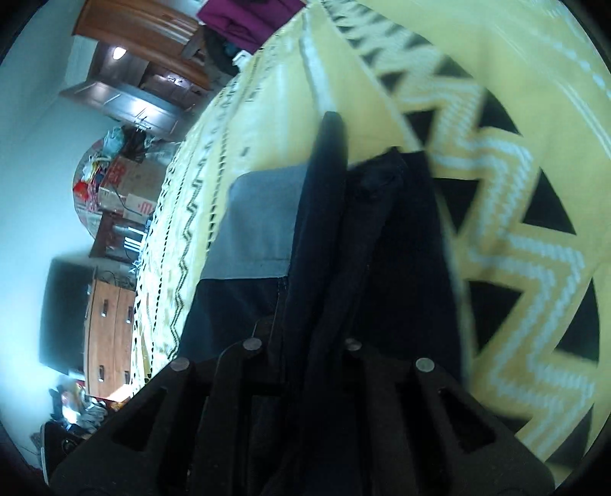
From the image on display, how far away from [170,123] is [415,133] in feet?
8.966

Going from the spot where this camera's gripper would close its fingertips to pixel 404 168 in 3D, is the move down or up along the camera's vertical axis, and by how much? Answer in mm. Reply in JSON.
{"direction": "up", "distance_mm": 87}

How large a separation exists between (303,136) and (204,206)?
0.272 metres

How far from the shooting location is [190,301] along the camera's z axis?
35.4 centimetres

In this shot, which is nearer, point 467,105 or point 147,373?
point 467,105

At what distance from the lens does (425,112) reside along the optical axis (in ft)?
0.463

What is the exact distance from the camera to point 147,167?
1.595 m

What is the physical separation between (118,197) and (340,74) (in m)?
1.886

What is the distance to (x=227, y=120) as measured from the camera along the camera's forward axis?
54.1 centimetres

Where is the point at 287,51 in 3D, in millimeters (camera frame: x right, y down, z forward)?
(-36, -462, 426)

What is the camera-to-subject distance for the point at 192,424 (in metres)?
0.049

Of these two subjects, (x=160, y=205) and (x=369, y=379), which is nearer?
(x=369, y=379)

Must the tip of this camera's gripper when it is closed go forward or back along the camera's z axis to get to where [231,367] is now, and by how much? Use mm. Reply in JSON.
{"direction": "back", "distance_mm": 62}

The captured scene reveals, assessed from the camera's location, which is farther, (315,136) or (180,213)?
(180,213)

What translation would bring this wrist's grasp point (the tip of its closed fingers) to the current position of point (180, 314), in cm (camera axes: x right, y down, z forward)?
(-22.6, 9.7, 24.5)

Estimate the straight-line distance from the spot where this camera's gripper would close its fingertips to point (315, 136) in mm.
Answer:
190

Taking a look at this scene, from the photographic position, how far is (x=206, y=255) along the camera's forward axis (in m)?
0.358

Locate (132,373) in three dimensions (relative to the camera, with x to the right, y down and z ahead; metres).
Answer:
(-0.697, 0.536, 0.654)

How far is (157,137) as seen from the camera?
5.971 feet

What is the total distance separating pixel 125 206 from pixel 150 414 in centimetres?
200.8

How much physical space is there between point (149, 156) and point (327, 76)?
80.51 inches

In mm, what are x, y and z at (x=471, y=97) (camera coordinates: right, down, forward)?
(122, -104, 111)

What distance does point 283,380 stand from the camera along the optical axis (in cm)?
7.0

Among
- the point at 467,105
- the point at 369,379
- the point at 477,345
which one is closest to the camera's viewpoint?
the point at 369,379

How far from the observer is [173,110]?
7.383 ft

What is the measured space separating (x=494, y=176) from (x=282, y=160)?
0.230m

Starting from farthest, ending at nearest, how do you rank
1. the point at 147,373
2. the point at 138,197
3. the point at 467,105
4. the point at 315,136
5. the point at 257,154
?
the point at 138,197, the point at 147,373, the point at 257,154, the point at 315,136, the point at 467,105
